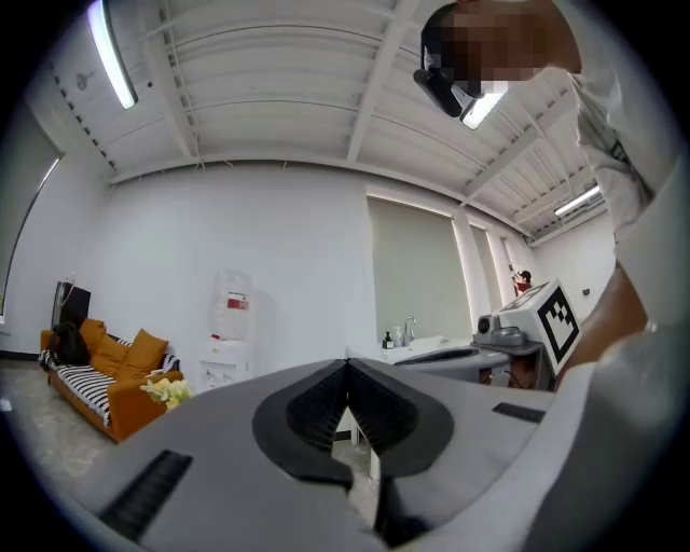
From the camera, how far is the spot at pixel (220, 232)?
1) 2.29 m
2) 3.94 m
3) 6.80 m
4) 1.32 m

4

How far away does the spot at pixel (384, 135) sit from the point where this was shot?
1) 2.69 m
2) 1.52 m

2

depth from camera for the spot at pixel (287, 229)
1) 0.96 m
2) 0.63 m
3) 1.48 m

3

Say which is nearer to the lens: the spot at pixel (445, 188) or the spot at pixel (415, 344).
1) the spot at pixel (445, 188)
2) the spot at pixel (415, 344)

2

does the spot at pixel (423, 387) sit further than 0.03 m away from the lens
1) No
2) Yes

2

